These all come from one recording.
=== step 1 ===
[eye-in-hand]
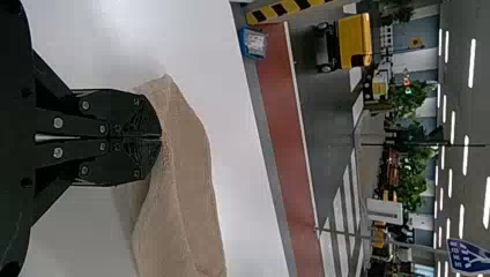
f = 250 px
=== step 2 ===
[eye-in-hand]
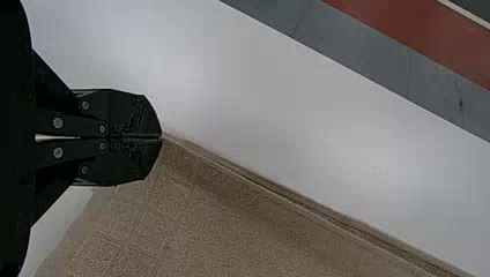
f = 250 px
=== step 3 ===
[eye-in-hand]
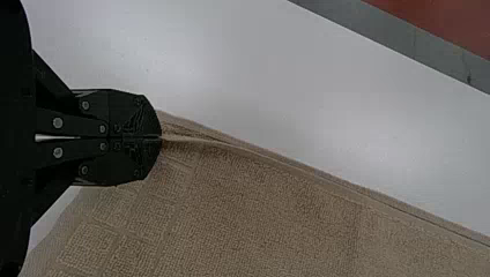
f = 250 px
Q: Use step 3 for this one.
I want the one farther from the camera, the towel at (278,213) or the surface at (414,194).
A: The surface at (414,194).
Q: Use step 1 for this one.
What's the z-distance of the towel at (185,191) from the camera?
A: Maybe 0.44 meters.
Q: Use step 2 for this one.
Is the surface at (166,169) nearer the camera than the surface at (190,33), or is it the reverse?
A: the surface at (166,169)
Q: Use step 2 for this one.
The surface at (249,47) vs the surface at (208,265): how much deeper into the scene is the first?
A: Estimated 0.11 meters.
